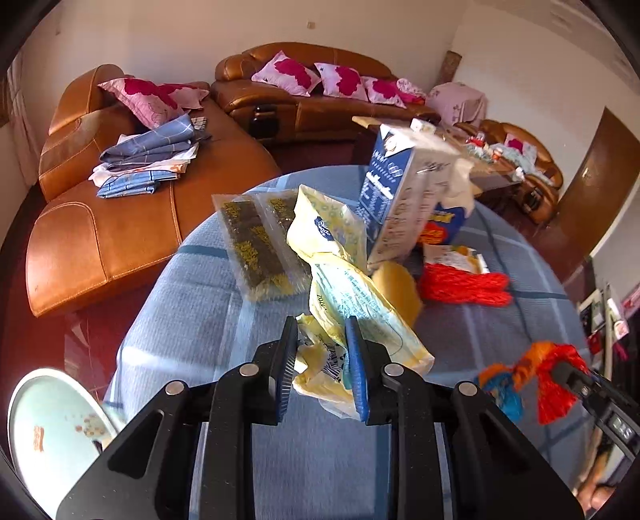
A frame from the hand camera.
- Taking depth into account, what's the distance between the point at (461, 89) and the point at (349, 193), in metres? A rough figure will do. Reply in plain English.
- The point at (461, 89) and the point at (349, 193) are 3.86 metres apart.
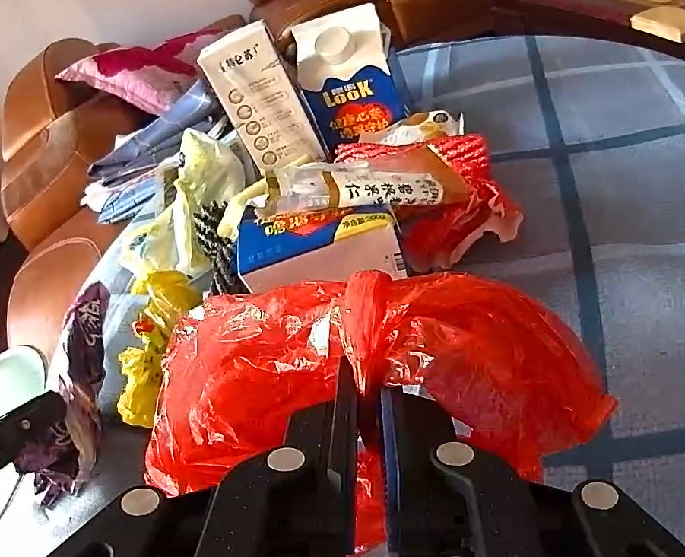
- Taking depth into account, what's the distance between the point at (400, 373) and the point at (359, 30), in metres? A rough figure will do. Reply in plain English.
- The point at (400, 373) and the point at (359, 30) are 0.30 metres apart.
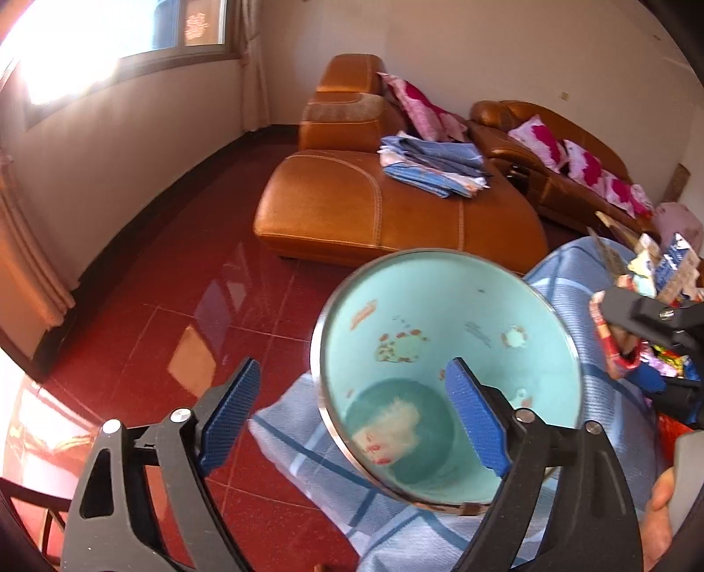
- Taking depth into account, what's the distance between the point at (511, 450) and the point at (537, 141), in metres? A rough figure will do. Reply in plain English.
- The point at (511, 450) and the point at (537, 141) are 2.29 metres apart.
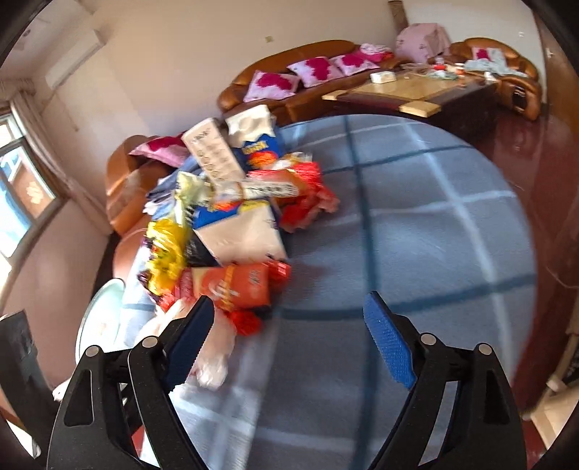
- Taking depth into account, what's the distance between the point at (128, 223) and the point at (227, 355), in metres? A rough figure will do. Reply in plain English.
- The point at (128, 223) and the point at (227, 355) are 1.33 metres apart.
